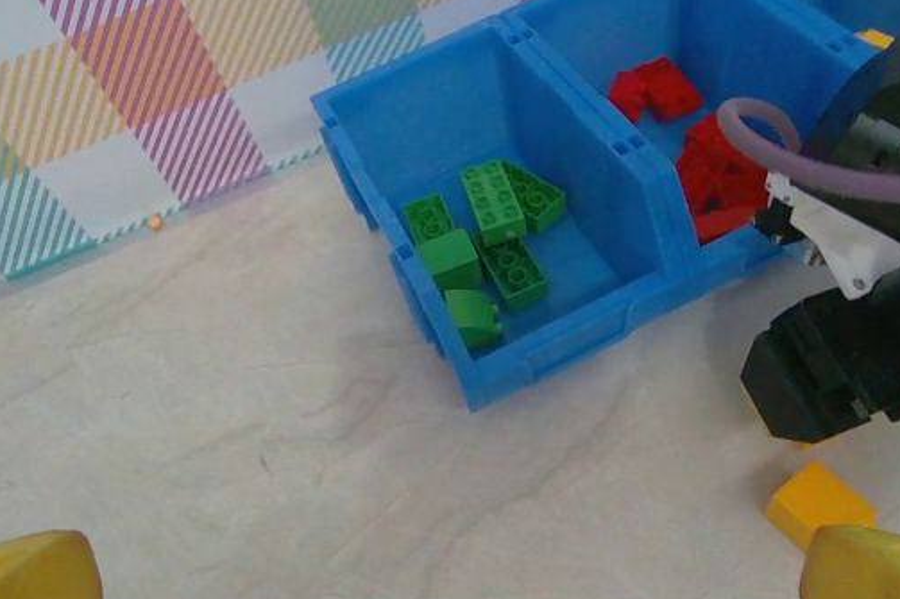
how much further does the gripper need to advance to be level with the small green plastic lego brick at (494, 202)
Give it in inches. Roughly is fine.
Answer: That'd be 16 in.
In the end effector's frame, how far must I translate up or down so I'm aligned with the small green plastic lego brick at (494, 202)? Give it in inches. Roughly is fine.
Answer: The gripper should go 3 in down.
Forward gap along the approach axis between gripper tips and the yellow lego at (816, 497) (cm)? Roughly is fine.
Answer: 21 cm in the pointing direction.
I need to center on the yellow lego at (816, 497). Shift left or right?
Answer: right
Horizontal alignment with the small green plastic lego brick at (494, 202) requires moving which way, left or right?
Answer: Should be right.
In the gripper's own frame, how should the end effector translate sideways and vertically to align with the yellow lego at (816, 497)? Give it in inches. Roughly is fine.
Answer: You'd move 8 in right and 7 in down.
